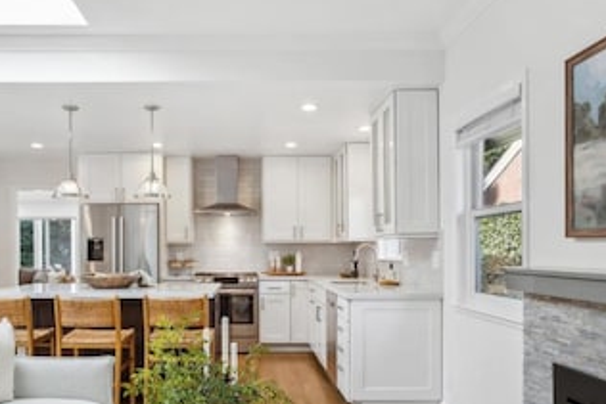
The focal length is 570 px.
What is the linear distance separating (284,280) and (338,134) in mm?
1861

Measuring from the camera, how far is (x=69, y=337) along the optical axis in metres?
3.90

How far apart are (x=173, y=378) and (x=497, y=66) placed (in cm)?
248

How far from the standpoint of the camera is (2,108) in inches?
185

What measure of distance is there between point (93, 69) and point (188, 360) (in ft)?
8.66

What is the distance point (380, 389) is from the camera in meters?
4.14

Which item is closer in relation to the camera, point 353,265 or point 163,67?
point 163,67

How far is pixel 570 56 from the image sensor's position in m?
2.64

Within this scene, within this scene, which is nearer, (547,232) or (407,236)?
(547,232)

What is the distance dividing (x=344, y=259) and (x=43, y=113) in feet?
13.4

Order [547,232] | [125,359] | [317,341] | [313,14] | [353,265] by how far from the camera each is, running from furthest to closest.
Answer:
[353,265] > [317,341] > [125,359] > [313,14] > [547,232]

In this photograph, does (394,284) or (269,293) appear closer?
(394,284)

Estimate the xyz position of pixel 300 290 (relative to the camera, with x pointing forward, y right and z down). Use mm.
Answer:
(6763, -54, 1060)

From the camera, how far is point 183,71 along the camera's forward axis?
393 cm

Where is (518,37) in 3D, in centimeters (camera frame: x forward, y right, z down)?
(313, 107, -82)

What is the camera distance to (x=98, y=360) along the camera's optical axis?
2840 mm

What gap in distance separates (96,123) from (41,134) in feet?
3.31

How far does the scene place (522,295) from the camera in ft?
9.77

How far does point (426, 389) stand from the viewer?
13.7 ft

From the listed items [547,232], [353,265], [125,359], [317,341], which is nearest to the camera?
[547,232]

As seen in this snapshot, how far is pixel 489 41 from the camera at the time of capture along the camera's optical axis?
3.47 meters

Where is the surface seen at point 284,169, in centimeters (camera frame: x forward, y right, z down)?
(713, -25, -38)

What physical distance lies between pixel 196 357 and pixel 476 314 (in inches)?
85.8
